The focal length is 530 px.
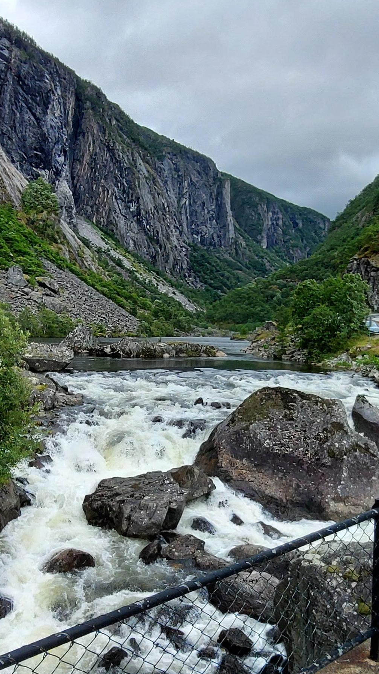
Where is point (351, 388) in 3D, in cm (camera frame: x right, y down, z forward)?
(735, 261, 2340)

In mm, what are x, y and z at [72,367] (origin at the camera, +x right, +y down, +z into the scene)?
(-6435, 2176, 30279)

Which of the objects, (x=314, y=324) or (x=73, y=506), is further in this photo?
(x=314, y=324)

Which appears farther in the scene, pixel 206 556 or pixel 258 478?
pixel 258 478

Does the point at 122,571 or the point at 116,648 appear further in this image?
the point at 122,571

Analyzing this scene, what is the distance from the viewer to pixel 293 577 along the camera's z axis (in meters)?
6.70

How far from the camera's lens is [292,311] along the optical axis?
2028 inches

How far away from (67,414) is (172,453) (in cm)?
425

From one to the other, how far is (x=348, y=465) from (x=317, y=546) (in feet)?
11.0

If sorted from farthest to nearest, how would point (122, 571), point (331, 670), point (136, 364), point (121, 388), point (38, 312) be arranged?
1. point (38, 312)
2. point (136, 364)
3. point (121, 388)
4. point (122, 571)
5. point (331, 670)

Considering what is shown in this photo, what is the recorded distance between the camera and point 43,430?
13309mm

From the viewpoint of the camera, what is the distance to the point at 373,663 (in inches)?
130

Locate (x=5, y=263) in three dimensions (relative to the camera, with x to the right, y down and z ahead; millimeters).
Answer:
(-22829, -7877, 71326)

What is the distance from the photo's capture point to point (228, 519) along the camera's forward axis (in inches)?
377

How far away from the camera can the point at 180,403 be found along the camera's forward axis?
1785 centimetres

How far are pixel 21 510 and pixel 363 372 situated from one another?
22.4 meters

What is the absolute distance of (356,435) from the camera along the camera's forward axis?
1105 cm

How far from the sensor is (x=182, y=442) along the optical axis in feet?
44.6

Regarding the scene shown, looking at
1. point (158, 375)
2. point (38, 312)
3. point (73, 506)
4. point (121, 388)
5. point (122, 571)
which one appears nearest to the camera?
point (122, 571)

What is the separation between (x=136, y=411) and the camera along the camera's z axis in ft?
52.7

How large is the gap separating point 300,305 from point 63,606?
41.9m

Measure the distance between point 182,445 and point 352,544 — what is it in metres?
6.82

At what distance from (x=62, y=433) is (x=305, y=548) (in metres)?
8.11
